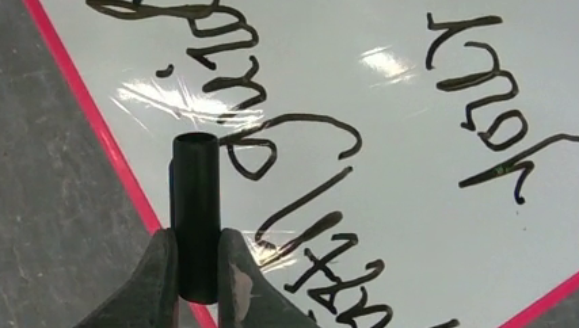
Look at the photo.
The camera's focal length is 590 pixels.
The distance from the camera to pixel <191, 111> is 248 mm.
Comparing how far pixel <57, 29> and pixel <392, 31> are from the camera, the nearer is pixel <57, 29>.
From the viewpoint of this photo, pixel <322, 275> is 261 mm away.
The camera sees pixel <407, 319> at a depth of 272 mm.
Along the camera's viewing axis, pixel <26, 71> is 495 mm out.
